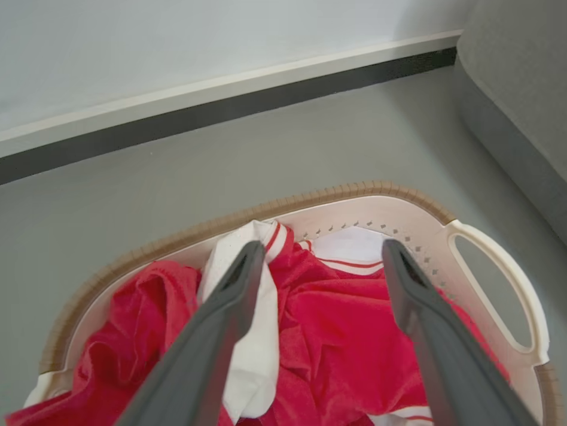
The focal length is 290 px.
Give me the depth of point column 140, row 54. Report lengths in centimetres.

approximately 35.4 cm

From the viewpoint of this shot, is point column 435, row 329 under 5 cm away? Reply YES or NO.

NO

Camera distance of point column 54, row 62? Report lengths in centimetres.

approximately 32.7 cm

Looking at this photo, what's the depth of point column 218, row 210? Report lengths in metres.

approximately 0.397 m

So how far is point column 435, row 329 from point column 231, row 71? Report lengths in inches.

approximately 16.8 in

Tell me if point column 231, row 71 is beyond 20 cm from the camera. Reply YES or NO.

YES

